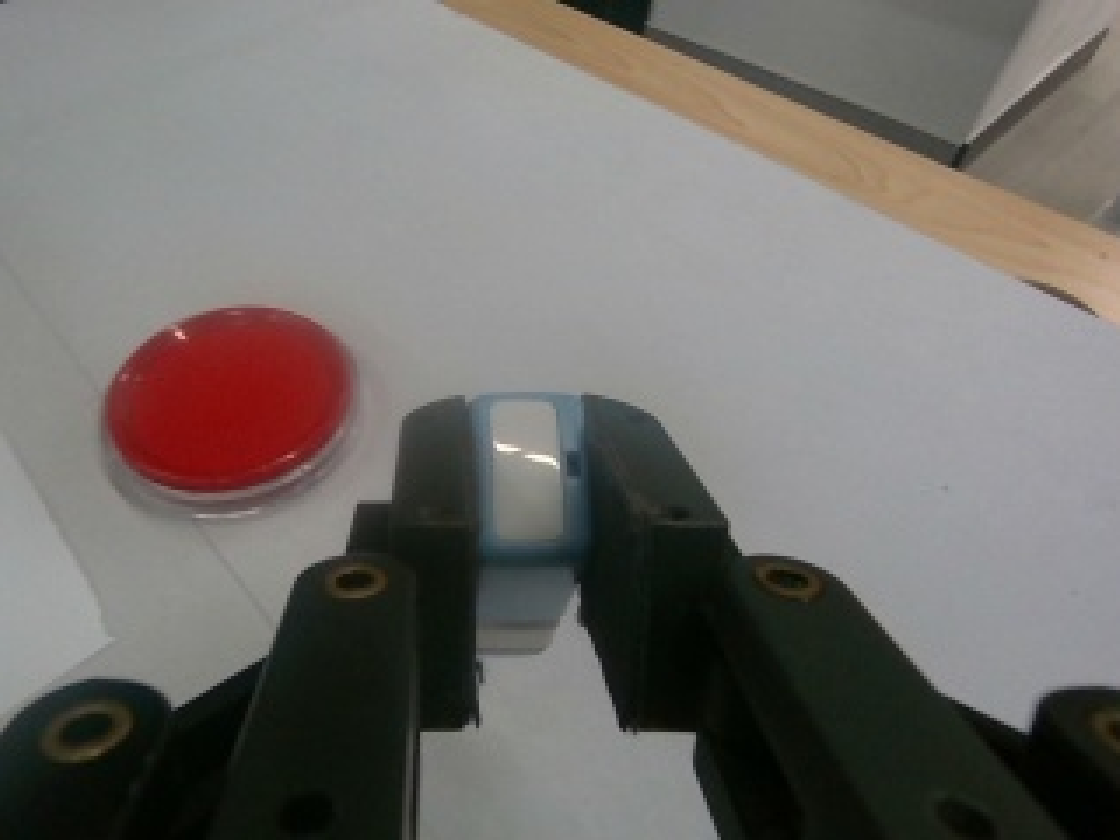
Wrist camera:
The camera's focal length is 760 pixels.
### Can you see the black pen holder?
no

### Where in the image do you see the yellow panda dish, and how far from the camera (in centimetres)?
can't see any yellow panda dish

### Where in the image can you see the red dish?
<232, 404>

